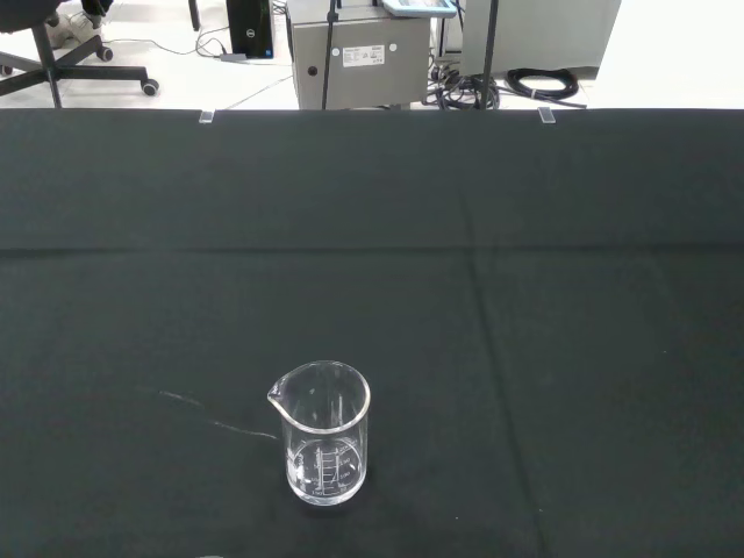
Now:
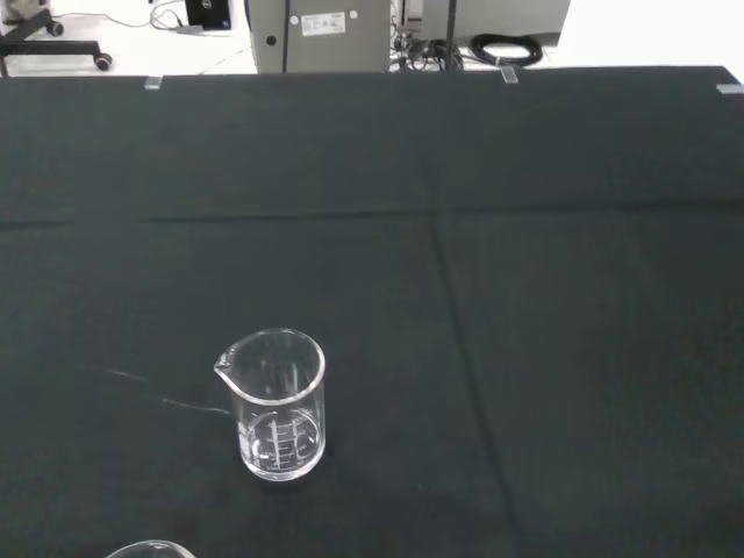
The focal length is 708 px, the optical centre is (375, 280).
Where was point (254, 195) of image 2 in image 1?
[300, 228]
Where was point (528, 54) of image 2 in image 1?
[564, 87]
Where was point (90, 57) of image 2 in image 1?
[137, 82]
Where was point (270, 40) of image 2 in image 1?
[311, 70]
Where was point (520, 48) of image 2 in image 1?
[556, 81]
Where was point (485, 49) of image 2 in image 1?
[521, 81]
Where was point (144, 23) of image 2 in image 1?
[190, 51]
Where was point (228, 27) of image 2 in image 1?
[270, 56]
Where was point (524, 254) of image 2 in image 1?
[560, 293]
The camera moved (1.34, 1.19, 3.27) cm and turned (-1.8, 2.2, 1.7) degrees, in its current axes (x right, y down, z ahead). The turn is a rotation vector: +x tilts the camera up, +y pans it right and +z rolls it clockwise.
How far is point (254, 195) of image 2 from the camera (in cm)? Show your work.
Match in image 1: (300, 228)
Lens distortion: small
Without the rotation = (300, 228) rotated by (1.8, -2.2, -1.7) degrees = (270, 208)
Parallax in x = 270 - 254 = 16 px
Pixels from centre = 270 - 375 = -105 px
Depth = (focal length × move right - pixels from centre × move ahead) / parallax = (708 × 1.34 - (-105) × 3.27) / 16 = (948.72 - (-343.35)) / 16 = 1292.07 / 16 = 80.8 cm
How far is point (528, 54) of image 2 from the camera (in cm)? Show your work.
Match in image 1: (564, 87)
Lens distortion: small
Without the rotation = (564, 87) rotated by (1.8, -2.2, -1.7) degrees = (531, 60)
Parallax in y = 60 - 54 = 6 px, too small to triangulate
Estimated depth ≈ 265.9 cm
